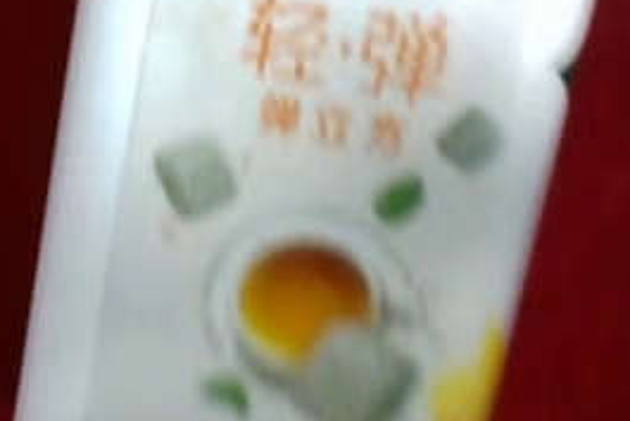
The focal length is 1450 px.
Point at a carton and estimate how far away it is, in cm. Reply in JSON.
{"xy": [310, 220], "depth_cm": 12.2}
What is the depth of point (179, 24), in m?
0.119
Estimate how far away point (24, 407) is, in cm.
13.0
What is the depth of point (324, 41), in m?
0.118
